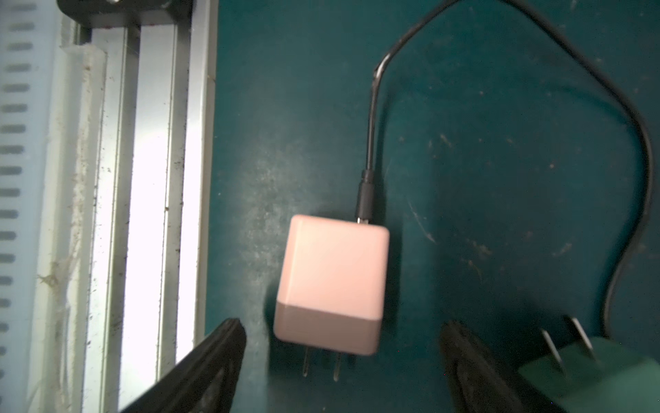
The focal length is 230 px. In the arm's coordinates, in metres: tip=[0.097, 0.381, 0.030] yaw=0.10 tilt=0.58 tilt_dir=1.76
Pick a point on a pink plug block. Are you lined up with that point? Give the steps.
Pink plug block: at (332, 282)
Going straight down, the gripper lands at: (348, 336)
Error right in the image ≈ -0.006 m
Error up in the image ≈ 0.022 m
Image right, in the arm's axes = (cos(yaw), sin(yaw)) = (cos(0.10), sin(0.10)) = (0.995, 0.100)
Image up, in the arm's axes = (-sin(yaw), cos(yaw)) = (-0.100, 0.995)
Move = error right × image right + error up × image up = -0.006 × (0.995, 0.100) + 0.022 × (-0.100, 0.995) = (-0.008, 0.021) m
New position = tip + move = (0.097, 0.381) + (-0.008, 0.021) = (0.089, 0.402) m
Distance to move = √((-0.008)² + 0.021²) = 0.022 m
Lined up (within 0.02 m)? 0.022 ≥ 0.02, so no
